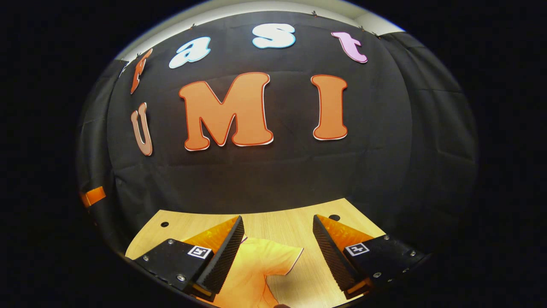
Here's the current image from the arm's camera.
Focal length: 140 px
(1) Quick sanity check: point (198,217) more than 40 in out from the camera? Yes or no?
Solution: No
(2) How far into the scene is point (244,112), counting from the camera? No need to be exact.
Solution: Around 18 in
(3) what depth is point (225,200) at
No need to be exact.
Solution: Around 23 in
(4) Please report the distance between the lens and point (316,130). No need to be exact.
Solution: Around 20 in
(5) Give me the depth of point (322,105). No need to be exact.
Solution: Around 18 in
